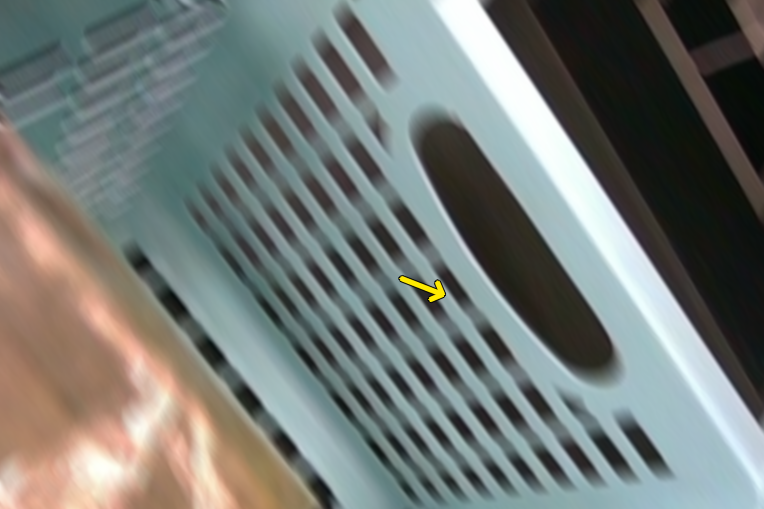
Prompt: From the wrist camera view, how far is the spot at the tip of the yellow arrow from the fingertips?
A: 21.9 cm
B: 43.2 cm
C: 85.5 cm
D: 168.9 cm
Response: A

